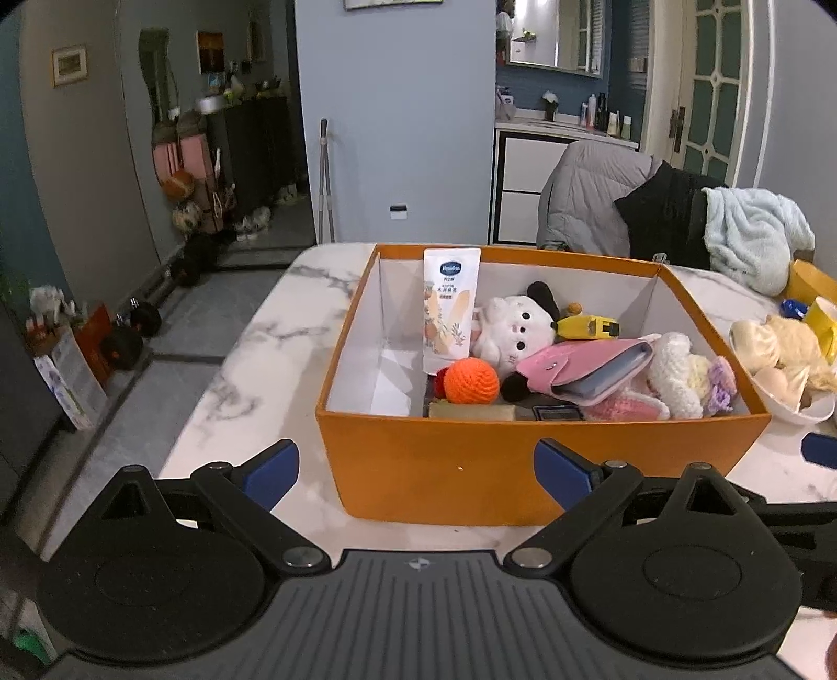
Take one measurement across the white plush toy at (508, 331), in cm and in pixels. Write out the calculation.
Actual size ≈ 6.0 cm
Endpoints: (488, 302), (527, 357)
Size in the image = √((527 - 488)² + (357 - 302)²) = 67 px
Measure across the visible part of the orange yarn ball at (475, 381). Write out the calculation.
Actual size ≈ 4.3 cm
Endpoints: (443, 381), (499, 381)
Size in the image = 499 - 443 = 56 px
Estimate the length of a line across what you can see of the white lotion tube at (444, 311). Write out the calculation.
Actual size ≈ 4.5 cm
Endpoints: (424, 311), (473, 311)
Size in the image = 473 - 424 = 49 px
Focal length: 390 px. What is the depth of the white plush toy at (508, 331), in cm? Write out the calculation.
Distance from the camera = focal length · actual size / size in the image = 390 · 6.0 / 67 = 34.9 cm
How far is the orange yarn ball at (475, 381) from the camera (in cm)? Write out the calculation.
Distance from the camera = focal length · actual size / size in the image = 390 · 4.3 / 56 = 29.9 cm
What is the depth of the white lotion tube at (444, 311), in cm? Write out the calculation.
Distance from the camera = focal length · actual size / size in the image = 390 · 4.5 / 49 = 35.8 cm
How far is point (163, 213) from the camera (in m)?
2.091
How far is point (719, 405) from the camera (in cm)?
21.2
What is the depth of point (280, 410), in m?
0.354
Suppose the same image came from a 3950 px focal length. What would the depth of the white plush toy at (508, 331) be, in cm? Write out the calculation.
Distance from the camera = focal length · actual size / size in the image = 3950 · 6.0 / 67 = 353.7 cm
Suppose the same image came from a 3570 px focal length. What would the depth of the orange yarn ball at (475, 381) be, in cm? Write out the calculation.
Distance from the camera = focal length · actual size / size in the image = 3570 · 4.3 / 56 = 274.1 cm
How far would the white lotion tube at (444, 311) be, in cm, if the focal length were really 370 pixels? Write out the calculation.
Distance from the camera = focal length · actual size / size in the image = 370 · 4.5 / 49 = 34.0 cm
